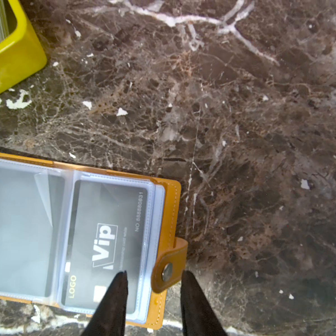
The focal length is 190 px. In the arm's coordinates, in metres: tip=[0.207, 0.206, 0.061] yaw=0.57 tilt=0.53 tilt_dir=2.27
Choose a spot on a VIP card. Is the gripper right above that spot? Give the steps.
VIP card: pixel (110, 241)
Going straight down, the gripper lands at: (151, 278)
Offset right in the image ~ -0.033 m
Offset up in the image ~ 0.007 m
Image right, in the arm's axes = (cos(yaw), sin(yaw)) = (cos(0.57), sin(0.57)) = (0.842, 0.540)
Image up, in the arm's axes = (-sin(yaw), cos(yaw)) = (-0.540, 0.842)
Move = offset right * image right + offset up * image up = -0.033 * (0.842, 0.540) + 0.007 * (-0.540, 0.842) = (-0.032, -0.012) m
New position = tip + move = (0.207, 0.206) + (-0.032, -0.012) = (0.175, 0.194) m
Distance to move = sqrt((-0.032)**2 + (-0.012)**2) = 0.034 m
Lined up (within 0.02 m)? 0.034 >= 0.02, so no
